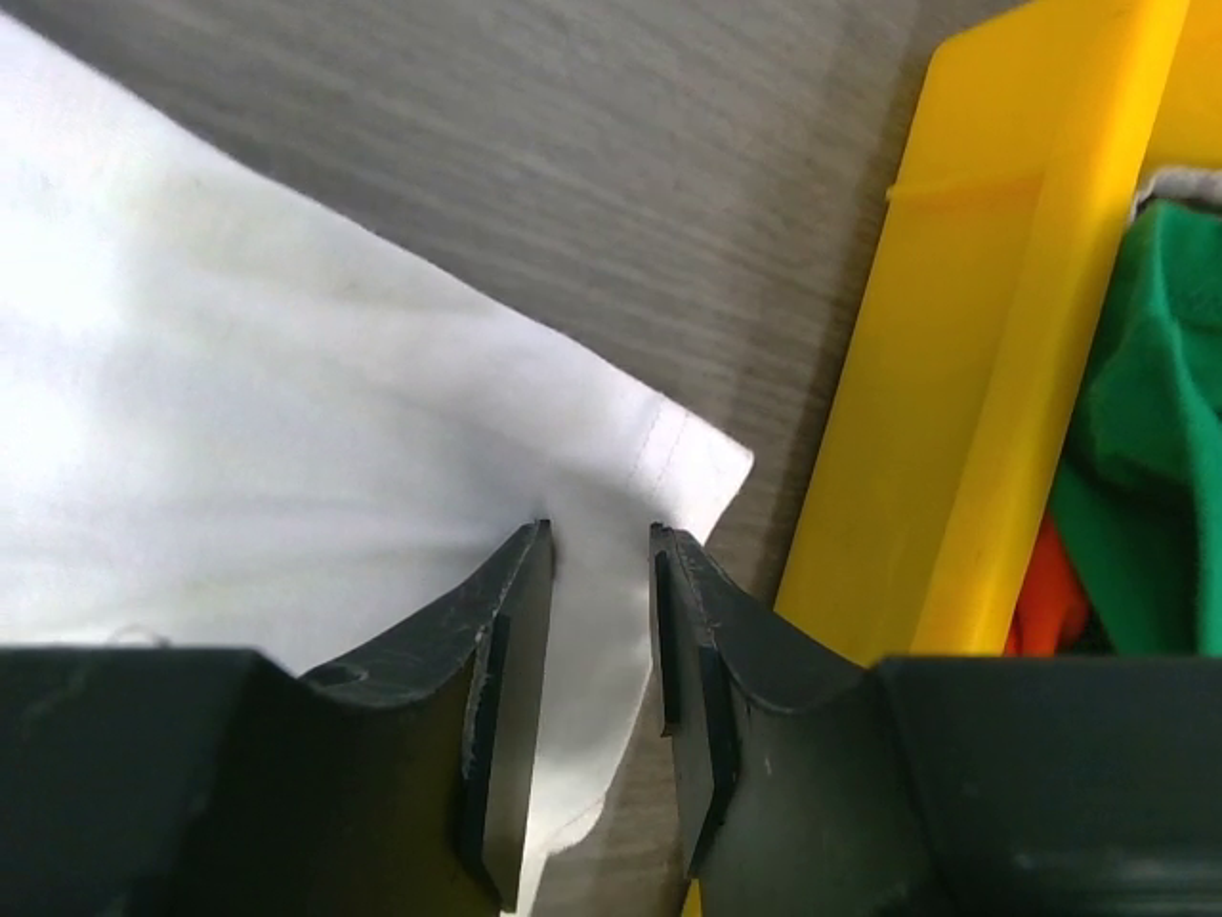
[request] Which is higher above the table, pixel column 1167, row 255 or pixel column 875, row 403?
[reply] pixel column 1167, row 255
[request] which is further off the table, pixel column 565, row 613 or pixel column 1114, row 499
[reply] pixel column 1114, row 499
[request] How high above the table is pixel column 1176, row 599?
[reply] approximately 86 mm
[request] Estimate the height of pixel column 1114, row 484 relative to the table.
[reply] approximately 73 mm
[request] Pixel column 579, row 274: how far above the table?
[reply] approximately 0 mm
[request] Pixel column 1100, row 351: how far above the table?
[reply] approximately 67 mm
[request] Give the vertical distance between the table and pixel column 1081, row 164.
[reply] approximately 58 mm
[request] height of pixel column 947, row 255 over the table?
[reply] approximately 29 mm
